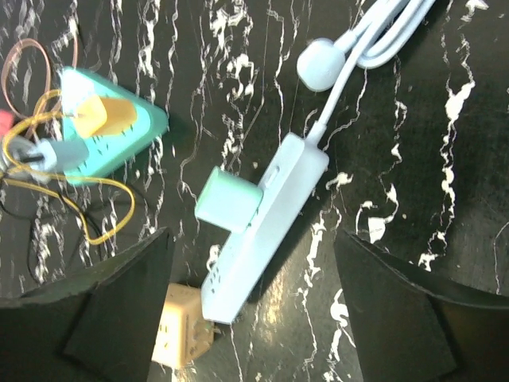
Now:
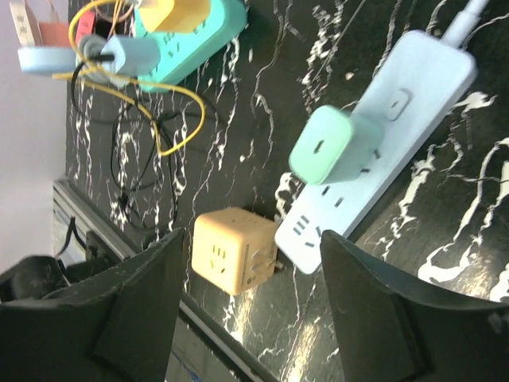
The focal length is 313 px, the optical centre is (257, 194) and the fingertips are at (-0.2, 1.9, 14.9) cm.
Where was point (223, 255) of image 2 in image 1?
[165, 330]
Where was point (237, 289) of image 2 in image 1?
[181, 360]
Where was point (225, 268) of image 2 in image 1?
[168, 342]
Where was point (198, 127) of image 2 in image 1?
[129, 213]
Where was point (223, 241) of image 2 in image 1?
[164, 316]
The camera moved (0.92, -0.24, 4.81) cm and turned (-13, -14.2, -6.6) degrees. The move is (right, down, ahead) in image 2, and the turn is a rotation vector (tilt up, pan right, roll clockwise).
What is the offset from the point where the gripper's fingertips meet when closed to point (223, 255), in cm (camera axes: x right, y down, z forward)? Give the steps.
Same point in image 1: (165, 330)
Lens distortion: small, but the shift is too small to rely on once the turn is undone
Depth: about 25.6 cm
Right of the camera = (x - centre x) * depth / focal length = (223 - 257) * 25.6 / 313 = -2.8 cm
Down from the camera = (y - centre y) * depth / focal length = (255 - 194) * 25.6 / 313 = 5.0 cm
Offset = (right, down, depth) - fingertips = (-2.8, 5.0, 25.6) - (-0.2, 1.9, 14.9) = (-2.6, 3.1, 10.7) cm
Would closing now pinch that exact spot? no
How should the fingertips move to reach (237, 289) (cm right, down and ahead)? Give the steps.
Same point in image 1: (181, 360)
Lens distortion: small, but the shift is too small to rely on once the turn is undone
Depth: about 25.7 cm
Right of the camera = (x - centre x) * depth / focal length = (237 - 257) * 25.7 / 313 = -1.6 cm
Down from the camera = (y - centre y) * depth / focal length = (289 - 194) * 25.7 / 313 = 7.8 cm
Offset = (right, down, depth) - fingertips = (-1.6, 7.8, 25.7) - (-0.2, 1.9, 14.9) = (-1.4, 5.9, 10.8) cm
Would closing now pinch that exact spot? no
